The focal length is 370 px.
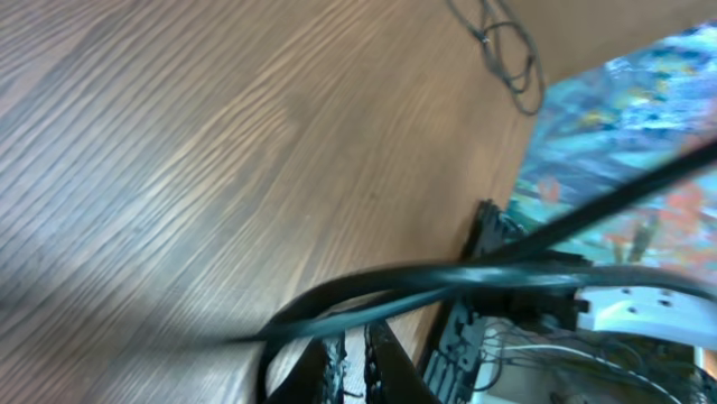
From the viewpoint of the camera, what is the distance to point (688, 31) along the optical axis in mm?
639

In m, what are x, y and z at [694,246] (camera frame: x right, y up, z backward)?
(0.920, -0.120, -0.991)

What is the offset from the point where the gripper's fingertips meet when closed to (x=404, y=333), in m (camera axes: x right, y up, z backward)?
(0.058, -0.131, -0.360)

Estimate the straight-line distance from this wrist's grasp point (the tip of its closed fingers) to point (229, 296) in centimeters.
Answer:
28.3

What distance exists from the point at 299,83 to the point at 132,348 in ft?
1.028

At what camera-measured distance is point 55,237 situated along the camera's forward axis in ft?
0.912

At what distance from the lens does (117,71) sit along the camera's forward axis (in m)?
0.322

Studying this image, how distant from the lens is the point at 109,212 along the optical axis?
11.83 inches

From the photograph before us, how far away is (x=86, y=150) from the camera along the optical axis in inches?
11.76

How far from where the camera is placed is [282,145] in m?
0.403

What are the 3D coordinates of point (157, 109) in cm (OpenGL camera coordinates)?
(-18.8, 8.6, -33.6)

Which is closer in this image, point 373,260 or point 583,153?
point 373,260

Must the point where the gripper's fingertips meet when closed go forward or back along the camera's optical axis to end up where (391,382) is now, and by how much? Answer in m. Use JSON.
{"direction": "back", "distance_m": 0.035}

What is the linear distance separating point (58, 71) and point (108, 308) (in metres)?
0.198

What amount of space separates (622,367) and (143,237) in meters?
1.369

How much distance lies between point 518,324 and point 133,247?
40.7 cm

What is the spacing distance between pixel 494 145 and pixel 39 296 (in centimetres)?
62.6

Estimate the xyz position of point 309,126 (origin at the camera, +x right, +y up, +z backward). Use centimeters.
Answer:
(-5.9, 8.9, -42.7)

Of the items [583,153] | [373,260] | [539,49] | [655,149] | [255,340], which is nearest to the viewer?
[255,340]

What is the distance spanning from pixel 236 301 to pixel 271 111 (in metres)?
0.203

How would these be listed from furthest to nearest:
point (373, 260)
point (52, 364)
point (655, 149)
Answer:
point (655, 149)
point (373, 260)
point (52, 364)

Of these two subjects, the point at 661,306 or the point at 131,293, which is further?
the point at 661,306

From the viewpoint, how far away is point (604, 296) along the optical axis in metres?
0.355

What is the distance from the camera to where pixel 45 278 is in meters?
0.271

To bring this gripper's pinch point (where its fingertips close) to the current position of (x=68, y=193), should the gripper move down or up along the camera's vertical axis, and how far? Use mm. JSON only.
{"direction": "up", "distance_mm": 41}

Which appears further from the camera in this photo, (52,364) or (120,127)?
(120,127)

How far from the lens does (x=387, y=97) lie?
0.509m
